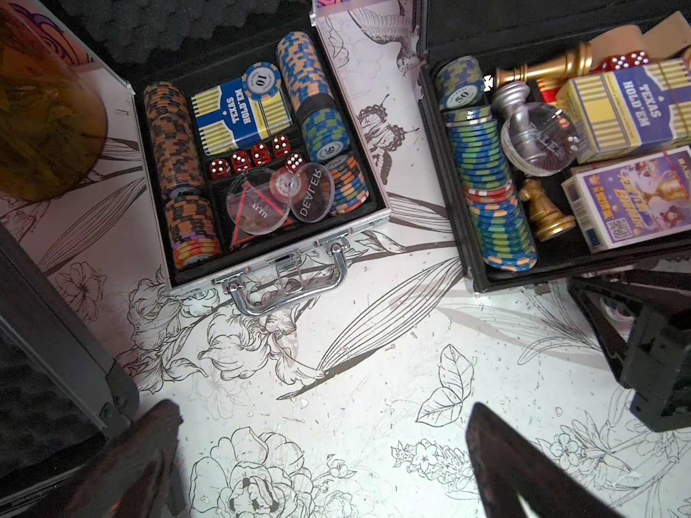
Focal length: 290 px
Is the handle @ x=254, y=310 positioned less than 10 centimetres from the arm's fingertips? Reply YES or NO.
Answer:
NO.
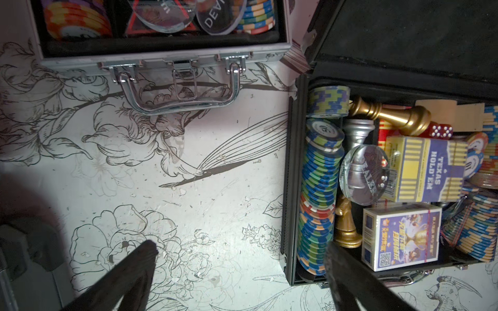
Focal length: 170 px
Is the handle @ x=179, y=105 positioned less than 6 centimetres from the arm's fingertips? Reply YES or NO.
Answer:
NO.
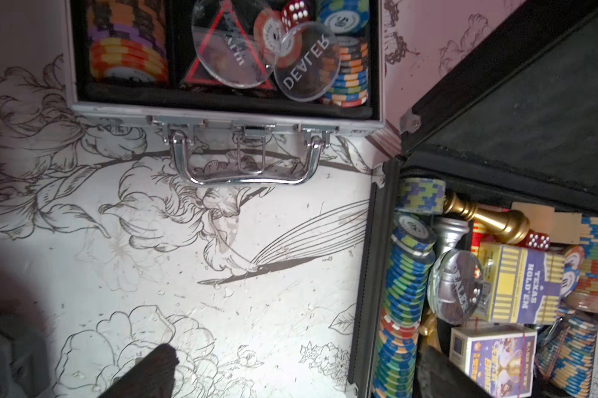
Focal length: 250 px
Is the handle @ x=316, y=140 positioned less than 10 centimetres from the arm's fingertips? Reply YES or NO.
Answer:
NO.
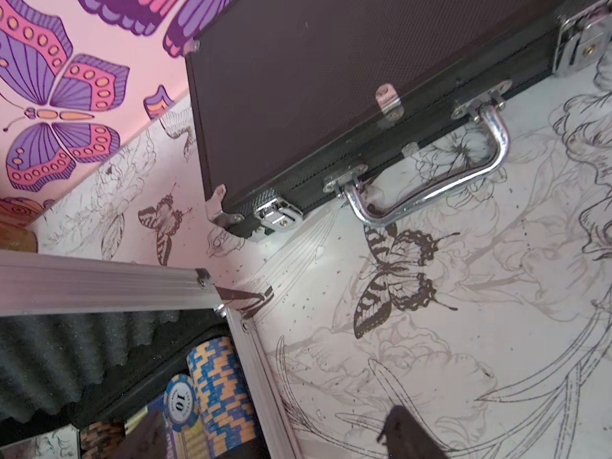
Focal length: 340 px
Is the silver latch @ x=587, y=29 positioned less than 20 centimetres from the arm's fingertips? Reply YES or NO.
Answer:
NO.
